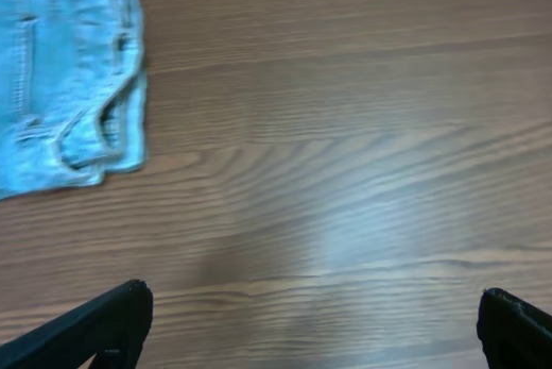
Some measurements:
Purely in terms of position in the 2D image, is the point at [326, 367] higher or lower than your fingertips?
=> lower
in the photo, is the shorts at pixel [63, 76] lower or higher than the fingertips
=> higher
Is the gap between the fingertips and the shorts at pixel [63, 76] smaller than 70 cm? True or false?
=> true
